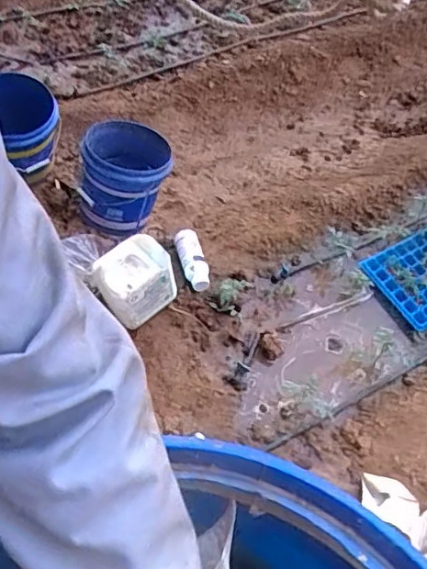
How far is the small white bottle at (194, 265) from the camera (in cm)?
164.8
